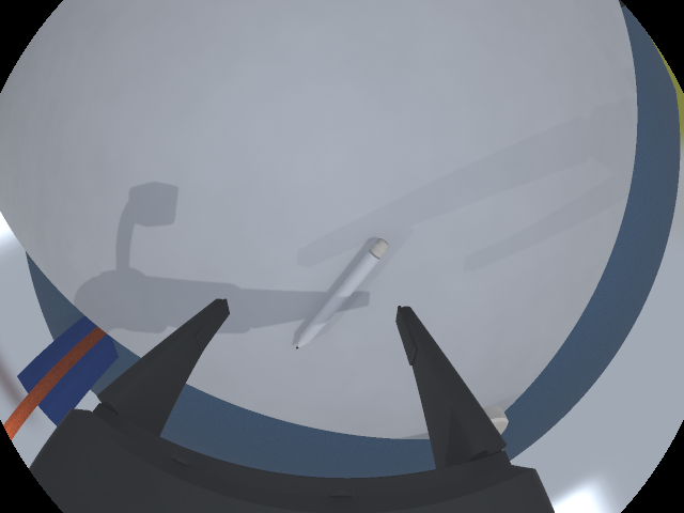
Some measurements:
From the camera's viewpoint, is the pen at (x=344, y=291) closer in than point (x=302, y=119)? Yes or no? No
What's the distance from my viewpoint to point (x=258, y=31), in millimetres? 83 mm
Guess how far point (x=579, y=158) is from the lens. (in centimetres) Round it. 10 cm
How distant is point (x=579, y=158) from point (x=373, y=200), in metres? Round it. 0.17 m
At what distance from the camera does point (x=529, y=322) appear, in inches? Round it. 6 in
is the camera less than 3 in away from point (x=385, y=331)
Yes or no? No
